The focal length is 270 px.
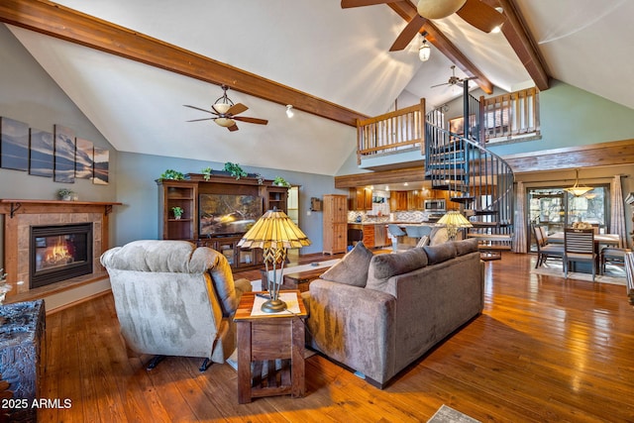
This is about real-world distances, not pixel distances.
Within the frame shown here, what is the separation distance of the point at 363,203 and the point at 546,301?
569cm

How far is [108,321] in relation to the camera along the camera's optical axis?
10.2 ft

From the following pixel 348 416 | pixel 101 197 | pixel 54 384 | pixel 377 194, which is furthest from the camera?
pixel 377 194

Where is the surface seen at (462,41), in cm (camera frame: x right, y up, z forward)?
(278, 327, 518)

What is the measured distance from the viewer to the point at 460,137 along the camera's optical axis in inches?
189

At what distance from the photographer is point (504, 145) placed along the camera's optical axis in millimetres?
5180

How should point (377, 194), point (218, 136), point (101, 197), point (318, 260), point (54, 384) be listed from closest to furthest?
point (54, 384) → point (101, 197) → point (218, 136) → point (318, 260) → point (377, 194)

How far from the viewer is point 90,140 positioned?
421 centimetres

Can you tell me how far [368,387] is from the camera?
1.91 metres

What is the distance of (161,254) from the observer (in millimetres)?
1933

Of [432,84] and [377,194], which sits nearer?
[432,84]

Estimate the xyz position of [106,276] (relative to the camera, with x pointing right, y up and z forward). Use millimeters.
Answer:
(-3280, -1019, 4203)

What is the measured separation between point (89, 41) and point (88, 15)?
0.90ft

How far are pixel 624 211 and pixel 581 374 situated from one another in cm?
655

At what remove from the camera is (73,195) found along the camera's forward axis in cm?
382

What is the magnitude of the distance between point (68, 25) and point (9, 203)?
6.99 ft

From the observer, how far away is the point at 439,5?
1.96 m

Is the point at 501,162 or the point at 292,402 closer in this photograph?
the point at 292,402

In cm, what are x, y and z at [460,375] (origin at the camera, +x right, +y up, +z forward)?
(108, -124, 204)

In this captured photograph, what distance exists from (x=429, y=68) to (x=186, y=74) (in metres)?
5.94

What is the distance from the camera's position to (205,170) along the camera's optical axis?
5.21m

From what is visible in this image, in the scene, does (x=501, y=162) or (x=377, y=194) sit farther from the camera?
(x=377, y=194)

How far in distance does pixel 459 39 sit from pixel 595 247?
4620 mm
